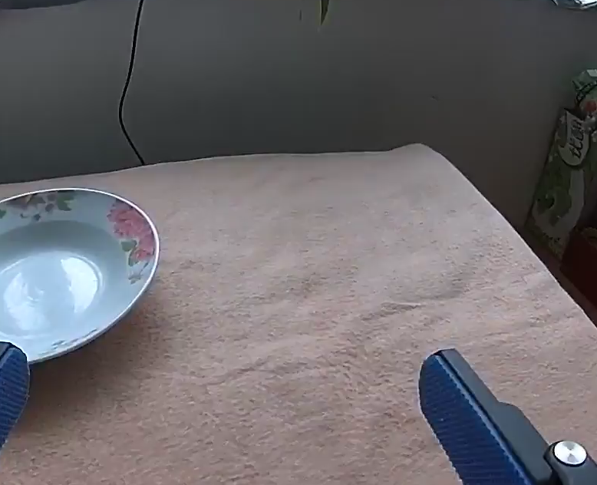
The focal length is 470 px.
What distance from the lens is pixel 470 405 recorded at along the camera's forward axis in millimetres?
90

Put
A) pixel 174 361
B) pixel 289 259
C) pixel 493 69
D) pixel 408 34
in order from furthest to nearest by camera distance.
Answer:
pixel 493 69 > pixel 408 34 > pixel 289 259 > pixel 174 361

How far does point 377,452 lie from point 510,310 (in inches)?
5.89

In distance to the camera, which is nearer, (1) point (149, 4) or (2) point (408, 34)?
(1) point (149, 4)

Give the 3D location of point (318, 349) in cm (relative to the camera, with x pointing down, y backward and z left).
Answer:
(6.2, -27.1, -1.3)

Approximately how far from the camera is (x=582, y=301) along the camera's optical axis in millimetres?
699

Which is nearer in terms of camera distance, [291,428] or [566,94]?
[291,428]

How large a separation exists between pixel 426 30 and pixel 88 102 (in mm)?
449

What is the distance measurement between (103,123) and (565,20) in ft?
2.35

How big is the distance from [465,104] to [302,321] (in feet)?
1.69

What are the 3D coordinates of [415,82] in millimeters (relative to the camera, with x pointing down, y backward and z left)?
(-218, -621, -169)

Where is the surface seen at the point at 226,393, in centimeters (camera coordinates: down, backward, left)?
(8.0, -24.0, 3.6)

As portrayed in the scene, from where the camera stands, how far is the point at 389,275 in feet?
1.08

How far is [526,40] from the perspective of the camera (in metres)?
0.62

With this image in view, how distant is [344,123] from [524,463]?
59.2 cm

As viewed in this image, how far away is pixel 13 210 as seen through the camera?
32.1 cm

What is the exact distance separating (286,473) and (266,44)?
1.579 feet

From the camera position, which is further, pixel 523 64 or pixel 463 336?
pixel 523 64

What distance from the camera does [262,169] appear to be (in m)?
0.45

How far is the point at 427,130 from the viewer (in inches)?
26.44

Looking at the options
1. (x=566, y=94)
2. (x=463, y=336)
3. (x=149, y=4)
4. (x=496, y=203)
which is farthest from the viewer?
(x=496, y=203)

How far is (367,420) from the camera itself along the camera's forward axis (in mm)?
232

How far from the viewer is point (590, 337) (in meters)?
0.28
